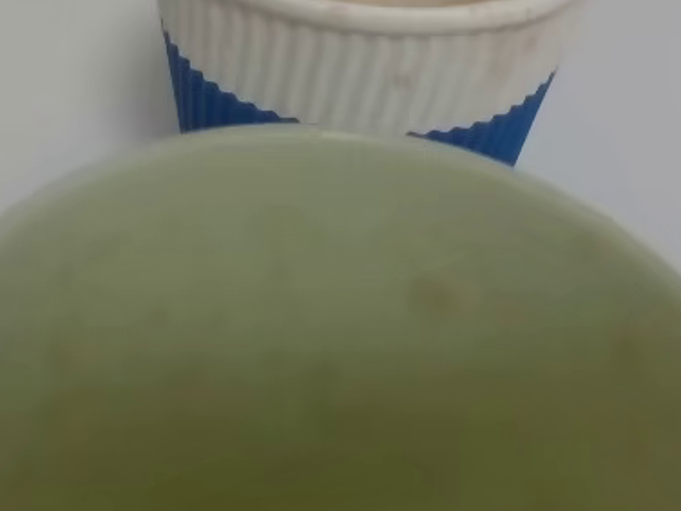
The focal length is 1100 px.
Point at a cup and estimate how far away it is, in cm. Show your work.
Position in the image: (261, 51)
Edges: (171, 71), (555, 71)
Apparent span = 555 - 171 = 384 px
True span ~ 6.9 cm
Depth = focal length * true span / apparent span = 1100 * 6.9 / 384 = 19.8 cm
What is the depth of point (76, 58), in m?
0.308
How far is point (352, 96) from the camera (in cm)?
18.0
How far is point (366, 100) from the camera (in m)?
0.180
